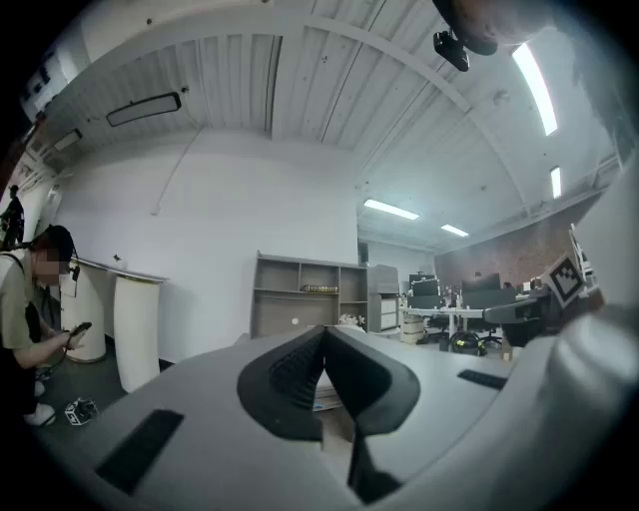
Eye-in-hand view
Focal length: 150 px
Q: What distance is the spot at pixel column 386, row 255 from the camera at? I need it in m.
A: Roughly 4.41 m.
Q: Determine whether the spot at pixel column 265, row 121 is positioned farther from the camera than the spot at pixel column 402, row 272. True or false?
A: false
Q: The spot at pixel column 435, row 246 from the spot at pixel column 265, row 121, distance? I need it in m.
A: Estimated: 5.59 m.
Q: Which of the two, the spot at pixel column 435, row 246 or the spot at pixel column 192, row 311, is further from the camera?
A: I'd go with the spot at pixel column 435, row 246.
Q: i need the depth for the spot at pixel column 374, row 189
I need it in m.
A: It's about 2.50 m away.
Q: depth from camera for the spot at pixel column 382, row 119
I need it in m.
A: Estimated at 1.32 m.
